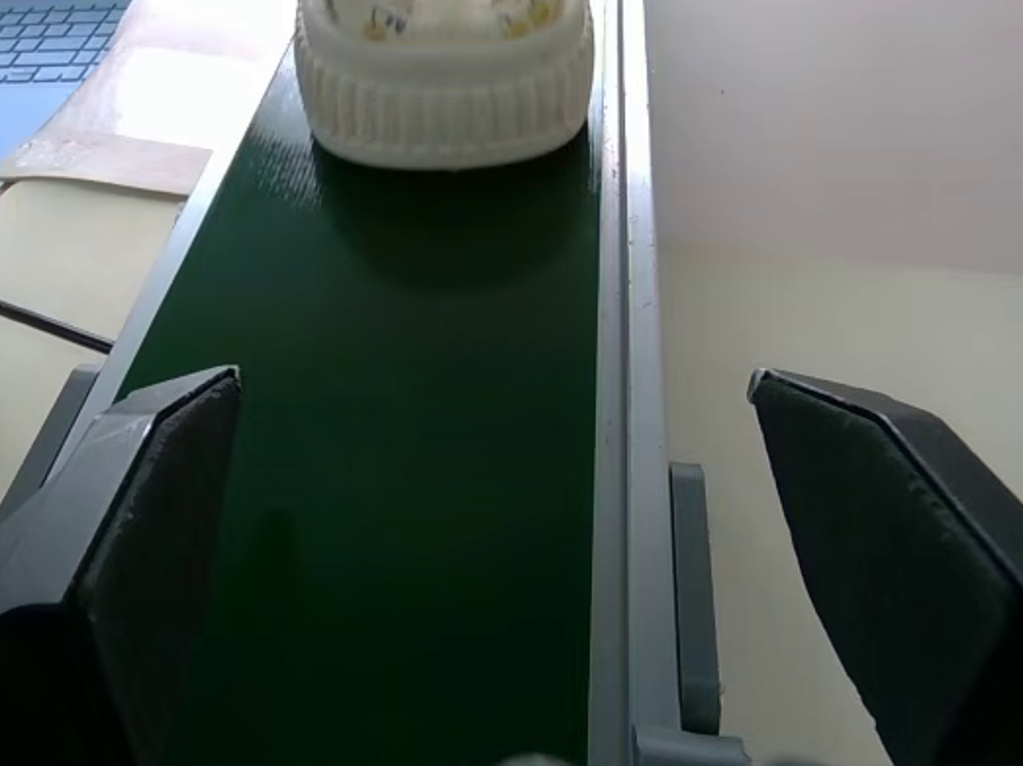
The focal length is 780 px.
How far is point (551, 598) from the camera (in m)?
0.103
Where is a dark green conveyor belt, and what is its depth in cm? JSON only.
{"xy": [406, 316], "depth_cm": 13.5}
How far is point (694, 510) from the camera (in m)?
0.100
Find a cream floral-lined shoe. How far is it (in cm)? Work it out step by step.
Position in the image: (441, 59)
Opposite edges: (298, 26), (590, 26)
Apparent size = 590 − 298 = 292 px
True size ≈ 5.6 cm
Depth = focal length × true size ÷ apparent size = 780 × 5.6 ÷ 292 = 15.0 cm
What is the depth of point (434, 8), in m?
0.139
